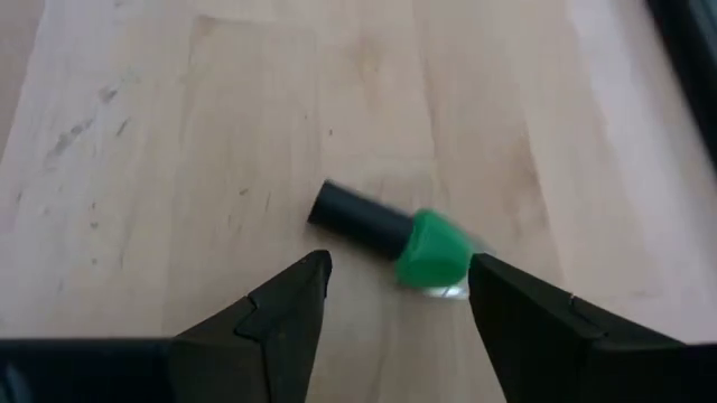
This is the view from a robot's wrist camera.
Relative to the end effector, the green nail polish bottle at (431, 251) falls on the right.
